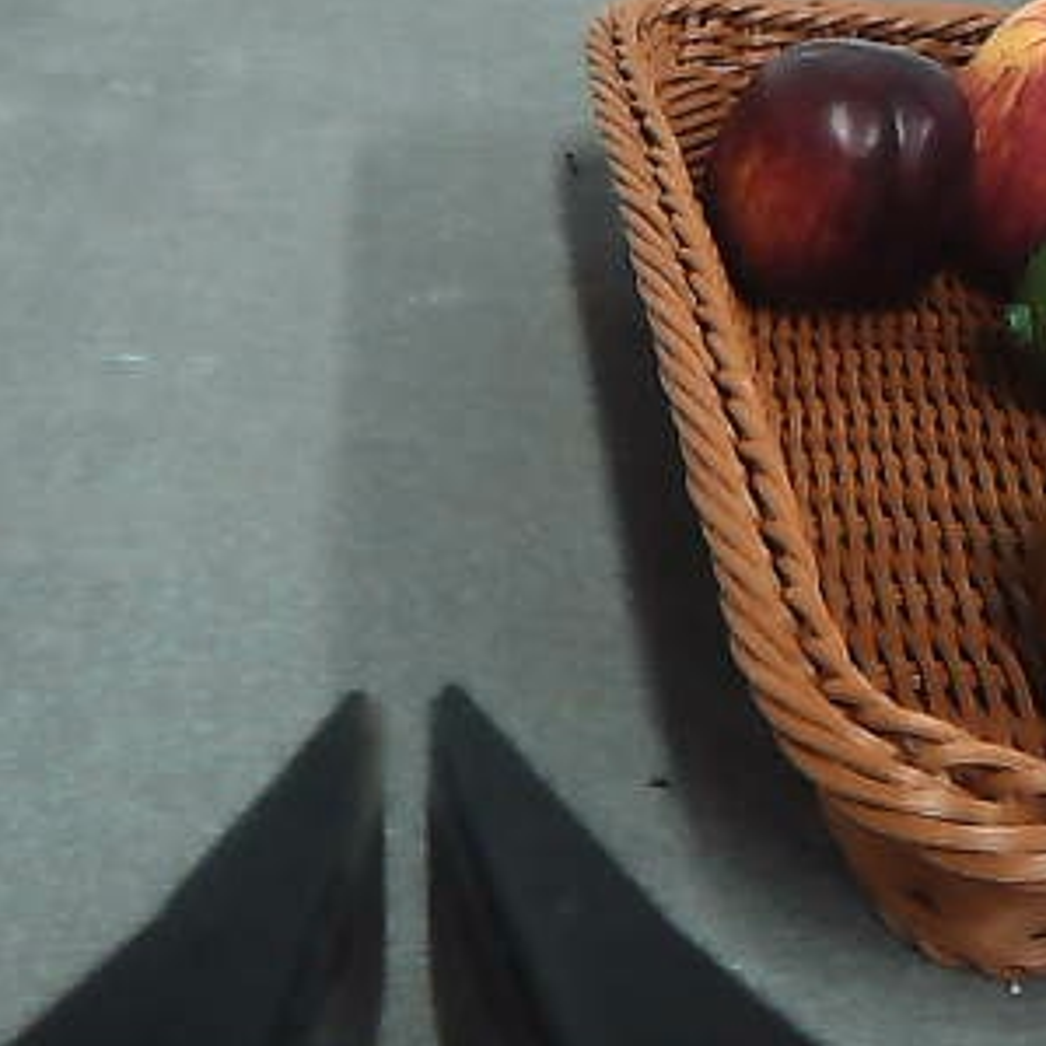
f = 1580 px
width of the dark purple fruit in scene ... 2.4 inches
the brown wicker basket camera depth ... 13.6 inches
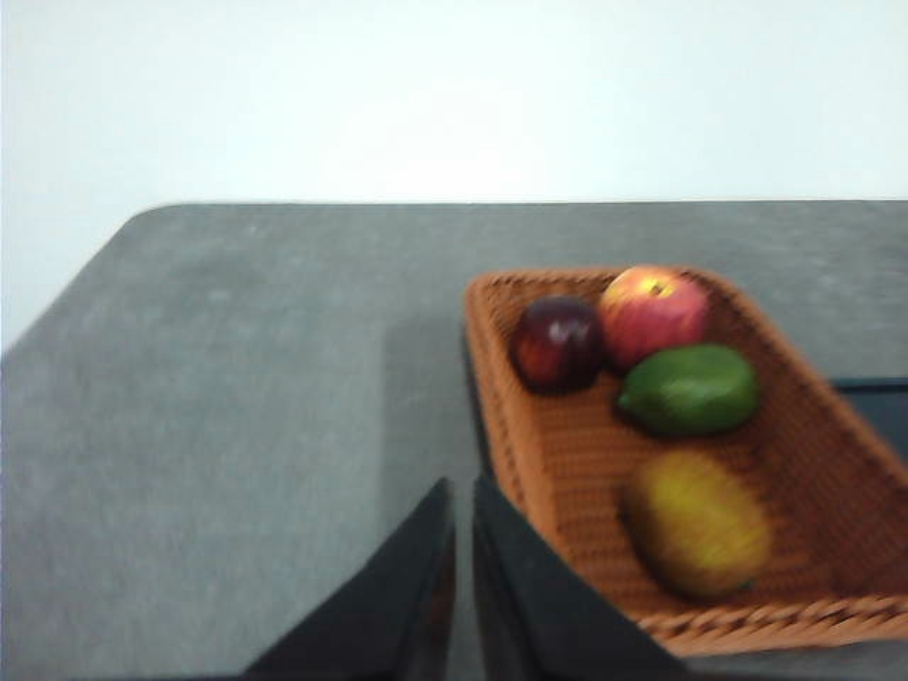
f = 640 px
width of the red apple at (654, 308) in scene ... 2.7 inches
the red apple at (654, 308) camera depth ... 16.1 inches
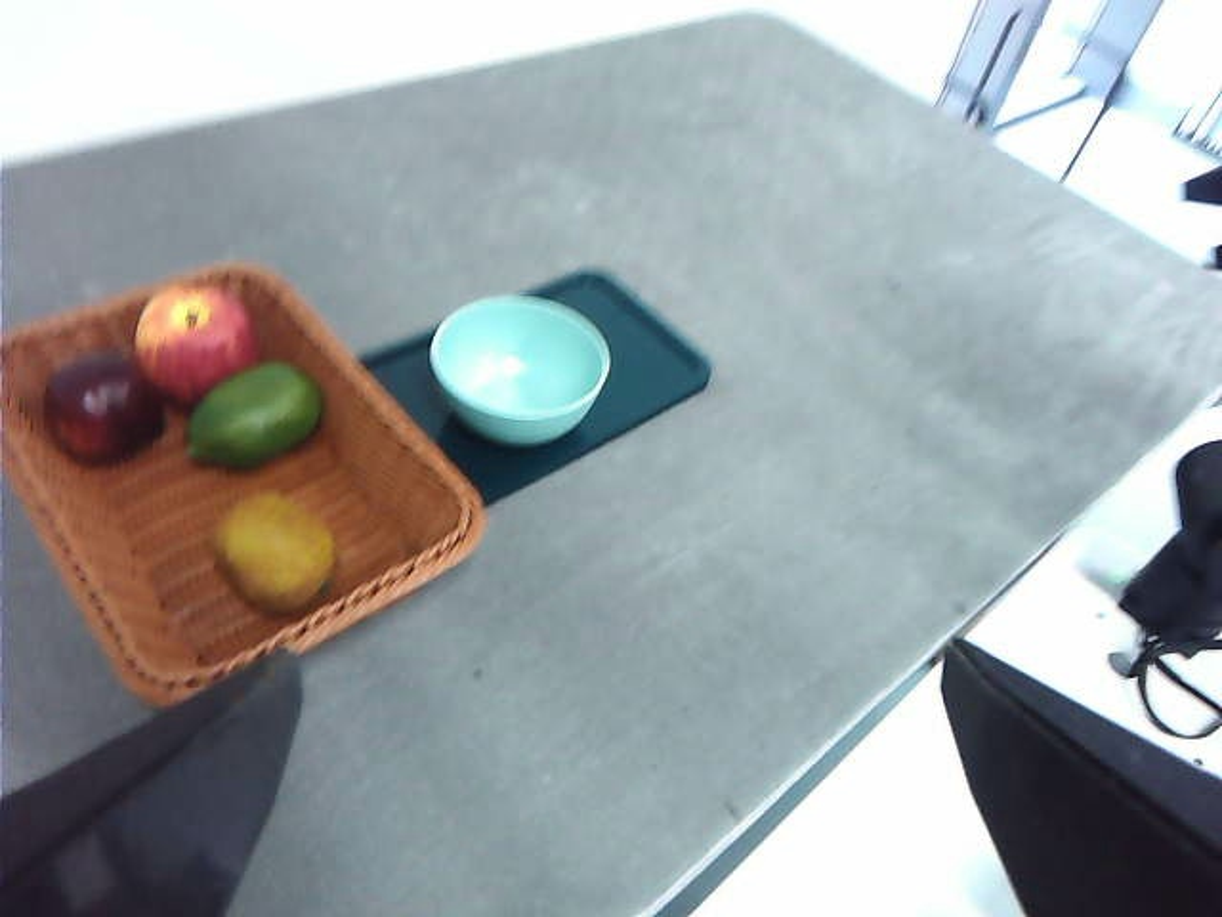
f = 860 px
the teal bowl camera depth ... 25.7 inches
